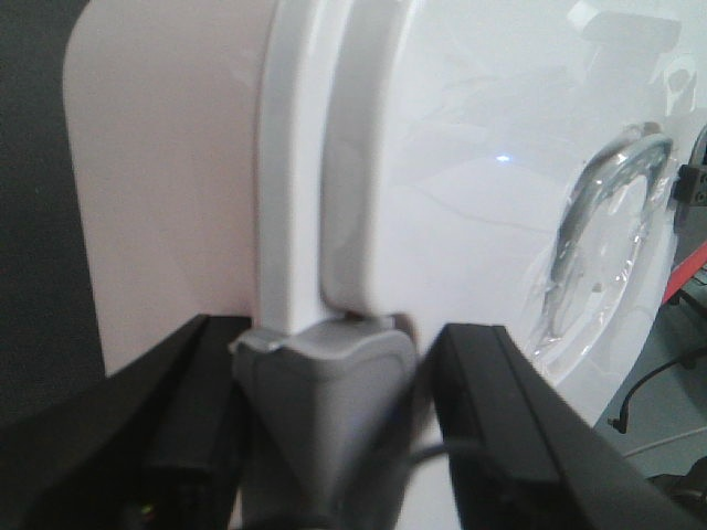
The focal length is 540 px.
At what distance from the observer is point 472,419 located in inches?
3.23

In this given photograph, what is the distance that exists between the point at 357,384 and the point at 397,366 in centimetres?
1.3

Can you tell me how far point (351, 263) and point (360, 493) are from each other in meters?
0.044

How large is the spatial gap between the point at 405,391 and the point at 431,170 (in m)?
0.042

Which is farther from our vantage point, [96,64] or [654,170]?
[654,170]

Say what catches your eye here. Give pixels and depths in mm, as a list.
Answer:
- grey latch [326,420]: 85 mm
- white bin [464,166]: 109 mm

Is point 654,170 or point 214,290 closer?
point 214,290

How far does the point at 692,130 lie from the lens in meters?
0.248

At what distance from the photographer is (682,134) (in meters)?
0.234

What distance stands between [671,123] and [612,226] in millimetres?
49

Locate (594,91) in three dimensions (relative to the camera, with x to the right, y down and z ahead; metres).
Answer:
(0.070, -0.041, 0.151)

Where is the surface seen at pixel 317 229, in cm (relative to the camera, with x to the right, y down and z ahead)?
(-0.4, -0.2, 9.1)

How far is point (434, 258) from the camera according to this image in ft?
0.356

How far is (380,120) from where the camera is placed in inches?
3.31

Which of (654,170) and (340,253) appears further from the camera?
(654,170)

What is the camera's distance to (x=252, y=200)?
0.089 meters

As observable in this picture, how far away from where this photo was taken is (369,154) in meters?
0.086

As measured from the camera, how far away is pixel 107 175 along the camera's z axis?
0.111 meters
